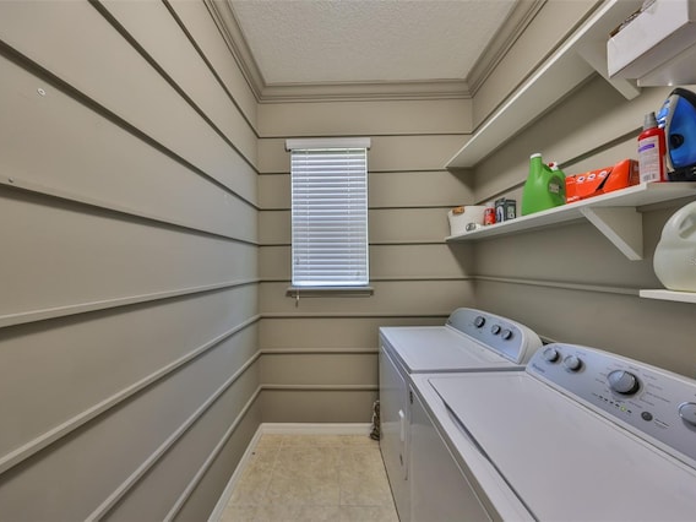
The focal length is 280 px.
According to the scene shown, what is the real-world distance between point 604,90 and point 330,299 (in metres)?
1.85

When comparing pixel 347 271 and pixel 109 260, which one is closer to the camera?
pixel 109 260

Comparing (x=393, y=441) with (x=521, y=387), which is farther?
(x=393, y=441)

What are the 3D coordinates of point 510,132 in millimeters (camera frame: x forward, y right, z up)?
(1626, 929, 738)

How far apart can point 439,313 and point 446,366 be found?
3.17ft

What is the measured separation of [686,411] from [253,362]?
2.04 meters

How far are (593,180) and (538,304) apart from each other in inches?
27.4

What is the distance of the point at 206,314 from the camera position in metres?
1.32

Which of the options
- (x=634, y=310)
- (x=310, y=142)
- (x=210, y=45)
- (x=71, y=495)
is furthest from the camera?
(x=310, y=142)

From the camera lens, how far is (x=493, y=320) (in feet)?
5.34

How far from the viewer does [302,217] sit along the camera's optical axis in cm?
222

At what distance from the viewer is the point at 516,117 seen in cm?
145

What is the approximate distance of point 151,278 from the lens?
0.94 m

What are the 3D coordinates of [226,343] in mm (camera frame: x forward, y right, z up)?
(1545, -694, -467)

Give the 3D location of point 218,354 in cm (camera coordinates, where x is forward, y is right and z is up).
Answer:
(144, -69, -50)

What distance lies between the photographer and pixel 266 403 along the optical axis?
86.1 inches

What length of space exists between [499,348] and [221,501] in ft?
5.53

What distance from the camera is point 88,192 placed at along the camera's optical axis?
707 millimetres

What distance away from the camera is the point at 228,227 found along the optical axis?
1.60 meters

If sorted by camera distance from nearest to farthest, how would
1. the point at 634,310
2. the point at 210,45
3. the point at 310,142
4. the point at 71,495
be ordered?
the point at 71,495
the point at 634,310
the point at 210,45
the point at 310,142

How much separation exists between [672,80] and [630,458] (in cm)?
99

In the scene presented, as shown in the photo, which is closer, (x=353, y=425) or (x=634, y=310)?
(x=634, y=310)

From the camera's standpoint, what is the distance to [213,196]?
4.66 feet
